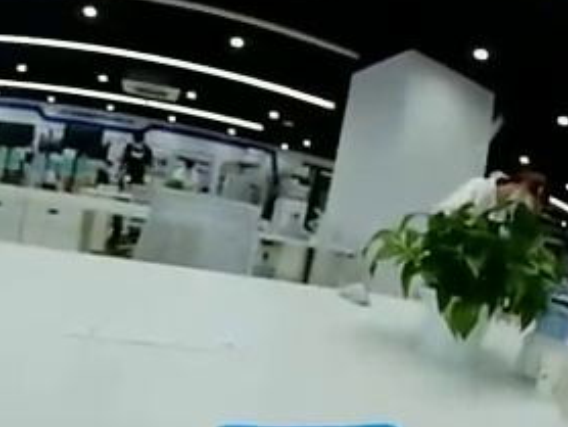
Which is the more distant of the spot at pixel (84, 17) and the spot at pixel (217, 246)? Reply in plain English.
The spot at pixel (84, 17) is the farther one.
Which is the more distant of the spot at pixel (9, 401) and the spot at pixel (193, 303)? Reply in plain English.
The spot at pixel (193, 303) is the farther one.
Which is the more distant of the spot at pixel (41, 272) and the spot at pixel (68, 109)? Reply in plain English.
The spot at pixel (68, 109) is the farther one.
